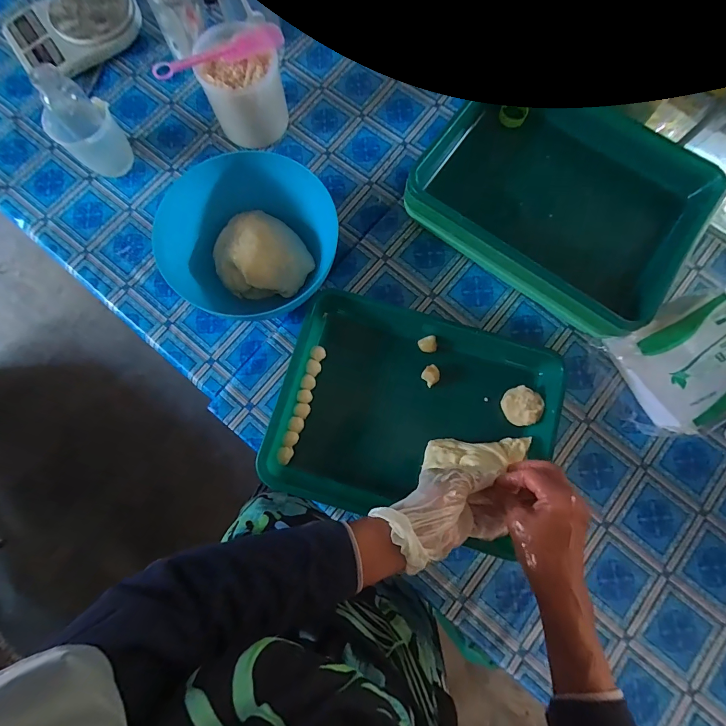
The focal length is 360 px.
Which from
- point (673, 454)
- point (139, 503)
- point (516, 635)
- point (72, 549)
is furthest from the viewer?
point (139, 503)

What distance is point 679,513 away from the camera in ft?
1.602

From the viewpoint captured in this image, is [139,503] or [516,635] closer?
[516,635]

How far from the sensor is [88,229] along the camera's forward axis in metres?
0.604

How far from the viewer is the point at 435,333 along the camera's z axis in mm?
535

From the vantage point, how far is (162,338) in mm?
570

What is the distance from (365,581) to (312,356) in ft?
0.935

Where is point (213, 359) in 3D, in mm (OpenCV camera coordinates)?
(-232, -5, 561)

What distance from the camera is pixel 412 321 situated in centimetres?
54.3

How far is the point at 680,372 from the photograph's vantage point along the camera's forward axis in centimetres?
47.5

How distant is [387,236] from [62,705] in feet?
1.845

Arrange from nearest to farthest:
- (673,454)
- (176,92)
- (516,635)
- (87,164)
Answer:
(516,635)
(673,454)
(87,164)
(176,92)

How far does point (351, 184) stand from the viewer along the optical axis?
0.616 m

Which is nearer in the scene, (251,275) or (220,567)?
(220,567)

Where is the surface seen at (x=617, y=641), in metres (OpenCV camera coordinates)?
(0.323, 0.354, 0.459)

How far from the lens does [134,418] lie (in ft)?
4.169

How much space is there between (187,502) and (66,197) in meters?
1.145

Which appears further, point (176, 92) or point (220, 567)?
point (176, 92)

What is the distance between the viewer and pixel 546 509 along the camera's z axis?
34.2 centimetres

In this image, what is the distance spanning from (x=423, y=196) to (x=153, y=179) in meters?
0.464

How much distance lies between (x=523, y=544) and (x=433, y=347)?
0.268 meters

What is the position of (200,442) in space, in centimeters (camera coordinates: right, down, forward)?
(-63.7, 31.1, 141.8)

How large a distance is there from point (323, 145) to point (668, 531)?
0.786 metres
